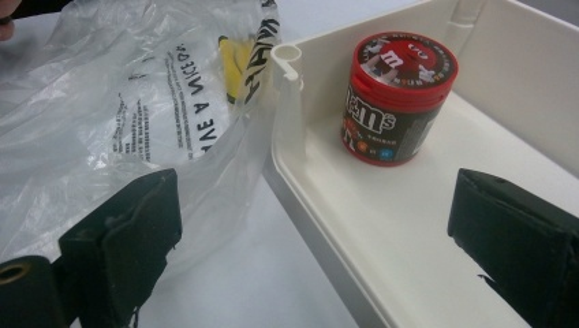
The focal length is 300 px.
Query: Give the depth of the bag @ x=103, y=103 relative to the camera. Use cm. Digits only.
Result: 25.8
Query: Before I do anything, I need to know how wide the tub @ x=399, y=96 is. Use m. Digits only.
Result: 0.059
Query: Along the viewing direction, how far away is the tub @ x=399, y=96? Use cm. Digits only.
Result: 17.2
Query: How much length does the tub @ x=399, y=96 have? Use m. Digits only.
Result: 0.092
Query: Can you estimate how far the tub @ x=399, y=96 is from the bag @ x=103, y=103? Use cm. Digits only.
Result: 24.3
